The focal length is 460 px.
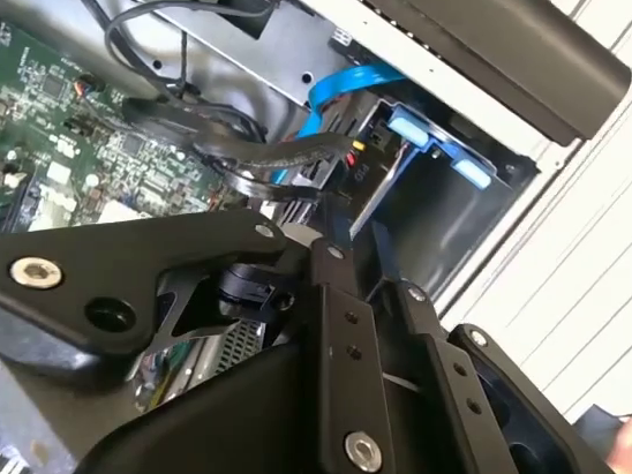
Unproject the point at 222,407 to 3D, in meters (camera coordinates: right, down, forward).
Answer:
(-0.014, 0.026, 0.070)

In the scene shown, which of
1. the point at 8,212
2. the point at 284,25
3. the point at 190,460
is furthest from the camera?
the point at 8,212

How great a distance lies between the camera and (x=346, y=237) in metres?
0.136

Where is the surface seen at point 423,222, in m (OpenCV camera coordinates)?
(0.062, -0.009, 0.263)

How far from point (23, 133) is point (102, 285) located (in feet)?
0.991

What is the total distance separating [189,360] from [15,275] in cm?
27.3

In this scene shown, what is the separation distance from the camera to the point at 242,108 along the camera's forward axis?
0.318 m

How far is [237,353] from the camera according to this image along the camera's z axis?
27.9 centimetres

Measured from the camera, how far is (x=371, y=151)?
0.189 meters

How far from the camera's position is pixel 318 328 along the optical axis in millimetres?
88

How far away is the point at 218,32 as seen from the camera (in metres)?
0.220

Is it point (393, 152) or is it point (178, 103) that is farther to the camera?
point (178, 103)

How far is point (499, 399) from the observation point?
10.3 cm

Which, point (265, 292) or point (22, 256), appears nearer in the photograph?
point (22, 256)

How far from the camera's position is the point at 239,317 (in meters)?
0.107

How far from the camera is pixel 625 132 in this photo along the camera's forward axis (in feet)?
1.094

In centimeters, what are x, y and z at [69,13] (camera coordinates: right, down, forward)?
(-15.8, -14.4, 30.0)

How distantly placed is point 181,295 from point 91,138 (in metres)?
0.269

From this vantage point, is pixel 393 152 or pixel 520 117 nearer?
pixel 520 117

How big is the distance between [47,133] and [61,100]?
25 mm

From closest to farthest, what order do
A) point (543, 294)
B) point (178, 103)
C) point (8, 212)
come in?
point (178, 103)
point (8, 212)
point (543, 294)

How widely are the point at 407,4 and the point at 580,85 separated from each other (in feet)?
0.228

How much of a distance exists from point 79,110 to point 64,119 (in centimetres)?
1.3
